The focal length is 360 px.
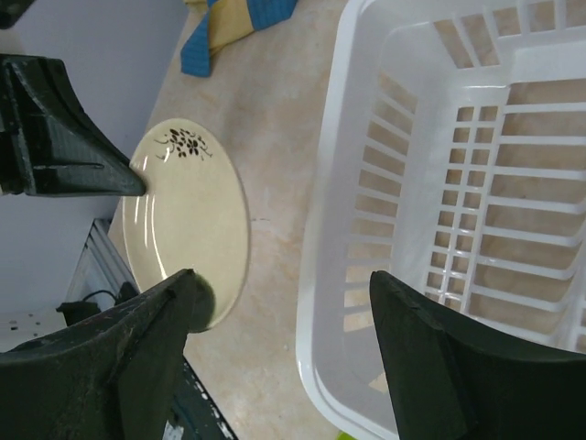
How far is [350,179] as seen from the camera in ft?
0.934

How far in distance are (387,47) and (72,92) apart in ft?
0.831

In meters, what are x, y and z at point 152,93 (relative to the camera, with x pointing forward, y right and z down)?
(0.741, -0.292, -0.270)

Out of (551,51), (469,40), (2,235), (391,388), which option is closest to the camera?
(391,388)

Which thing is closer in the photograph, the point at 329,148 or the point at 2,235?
the point at 329,148

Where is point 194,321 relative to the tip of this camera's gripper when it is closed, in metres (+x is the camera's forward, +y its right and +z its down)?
(0.091, -0.062, 0.046)

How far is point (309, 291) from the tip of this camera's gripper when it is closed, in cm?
12.7

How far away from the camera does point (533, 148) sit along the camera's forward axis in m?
0.298

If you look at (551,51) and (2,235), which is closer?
(551,51)

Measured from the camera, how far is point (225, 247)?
0.735ft

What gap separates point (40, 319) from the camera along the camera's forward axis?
0.530 meters

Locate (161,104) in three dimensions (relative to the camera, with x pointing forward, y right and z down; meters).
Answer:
(0.686, -0.252, -0.227)

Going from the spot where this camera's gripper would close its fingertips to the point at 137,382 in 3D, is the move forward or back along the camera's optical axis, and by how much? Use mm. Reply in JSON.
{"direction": "back", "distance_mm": 58}

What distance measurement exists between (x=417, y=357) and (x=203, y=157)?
18.5cm

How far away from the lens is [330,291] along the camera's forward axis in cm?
28.2

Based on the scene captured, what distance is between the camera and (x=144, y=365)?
0.094 m

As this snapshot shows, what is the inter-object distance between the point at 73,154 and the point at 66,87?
53 millimetres

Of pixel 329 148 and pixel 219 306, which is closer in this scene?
pixel 219 306

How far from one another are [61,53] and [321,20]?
1.508 feet

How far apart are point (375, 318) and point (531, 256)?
230 millimetres

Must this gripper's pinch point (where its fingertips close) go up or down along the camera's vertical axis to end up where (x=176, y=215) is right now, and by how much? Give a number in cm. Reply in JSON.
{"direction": "up", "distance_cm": 2.6}

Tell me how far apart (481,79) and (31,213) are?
2.718 feet

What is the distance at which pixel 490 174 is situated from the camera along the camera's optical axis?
317mm

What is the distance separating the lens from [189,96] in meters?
0.629

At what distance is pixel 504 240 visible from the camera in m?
0.308

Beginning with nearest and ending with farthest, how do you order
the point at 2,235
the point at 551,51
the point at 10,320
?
1. the point at 551,51
2. the point at 10,320
3. the point at 2,235

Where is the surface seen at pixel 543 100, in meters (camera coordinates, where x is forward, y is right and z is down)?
(0.293, 0.207, -0.101)
